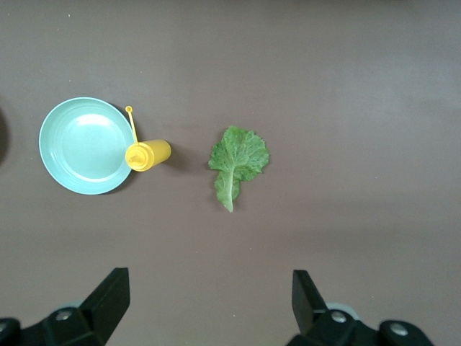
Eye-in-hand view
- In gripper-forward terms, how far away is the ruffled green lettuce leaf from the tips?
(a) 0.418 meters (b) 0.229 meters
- a
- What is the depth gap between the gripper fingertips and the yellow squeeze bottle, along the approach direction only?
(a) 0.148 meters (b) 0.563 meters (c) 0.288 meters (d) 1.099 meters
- c
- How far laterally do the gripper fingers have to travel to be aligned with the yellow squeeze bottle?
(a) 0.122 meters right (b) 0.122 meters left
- b
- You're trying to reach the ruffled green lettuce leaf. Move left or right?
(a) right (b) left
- a
